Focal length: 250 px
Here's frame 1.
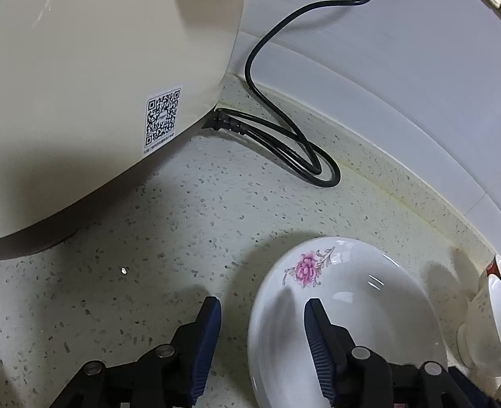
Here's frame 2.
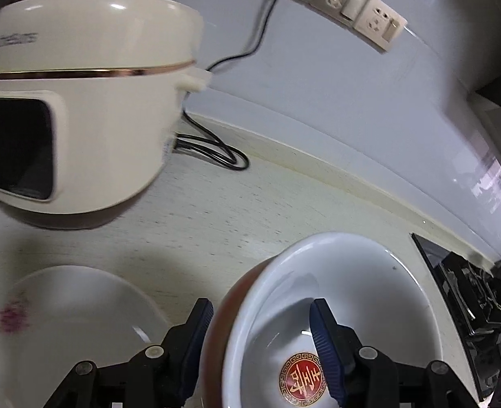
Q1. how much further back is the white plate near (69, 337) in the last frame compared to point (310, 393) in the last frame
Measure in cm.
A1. about 3.1 centimetres

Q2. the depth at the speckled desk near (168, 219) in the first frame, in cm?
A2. about 14.7 centimetres

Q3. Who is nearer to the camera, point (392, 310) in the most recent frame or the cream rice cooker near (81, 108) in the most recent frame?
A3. point (392, 310) in the most recent frame

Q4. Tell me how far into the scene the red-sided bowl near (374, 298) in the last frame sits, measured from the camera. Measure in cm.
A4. about 10.7 centimetres

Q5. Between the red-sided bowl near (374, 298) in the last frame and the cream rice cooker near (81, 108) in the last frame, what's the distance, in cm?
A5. about 20.0 centimetres

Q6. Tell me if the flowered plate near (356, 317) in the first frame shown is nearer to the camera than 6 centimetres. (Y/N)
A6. N

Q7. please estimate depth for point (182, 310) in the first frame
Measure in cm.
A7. about 11.2 centimetres

